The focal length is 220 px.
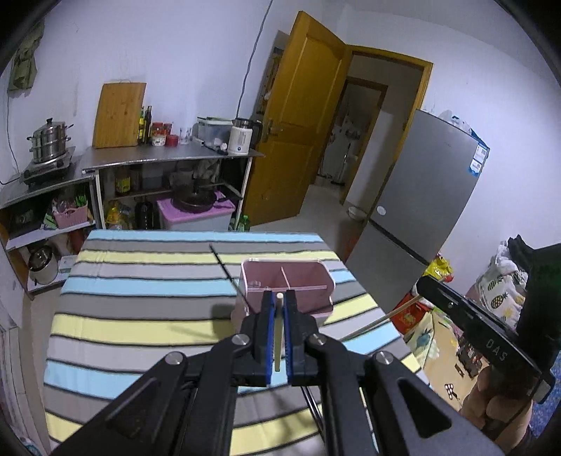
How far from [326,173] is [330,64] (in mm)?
2513

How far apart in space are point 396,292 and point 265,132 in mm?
1462

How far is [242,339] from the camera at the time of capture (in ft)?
0.261

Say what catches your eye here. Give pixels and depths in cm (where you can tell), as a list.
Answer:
- pale wooden chopstick [278, 333]
- black chopstick [224, 267]
- striped tablecloth [140, 309]: 33.4 cm
- yellow door [295, 140]: 172.7 cm
- steel counter [159, 152]: 105.3 cm
- grey fridge [421, 210]: 102.0 cm

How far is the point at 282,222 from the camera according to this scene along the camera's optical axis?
226.1cm

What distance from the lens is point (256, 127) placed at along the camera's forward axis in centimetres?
130.0

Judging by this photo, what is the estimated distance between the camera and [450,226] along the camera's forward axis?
35.90 inches

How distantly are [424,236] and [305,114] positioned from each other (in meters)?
1.348

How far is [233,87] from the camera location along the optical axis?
1382mm

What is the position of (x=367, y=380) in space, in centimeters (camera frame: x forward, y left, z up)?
(6.3, -3.3, -5.2)

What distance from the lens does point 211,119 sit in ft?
4.230

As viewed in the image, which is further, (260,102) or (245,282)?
(260,102)

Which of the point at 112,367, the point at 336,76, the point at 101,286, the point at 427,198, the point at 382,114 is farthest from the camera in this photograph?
the point at 382,114

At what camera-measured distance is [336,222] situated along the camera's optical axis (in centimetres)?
266.8

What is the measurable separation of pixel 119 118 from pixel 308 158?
1.705 metres

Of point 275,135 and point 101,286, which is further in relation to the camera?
point 275,135

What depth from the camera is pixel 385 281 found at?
1270 millimetres

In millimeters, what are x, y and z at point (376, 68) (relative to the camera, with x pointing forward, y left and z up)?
(2151, -1444, 2527)
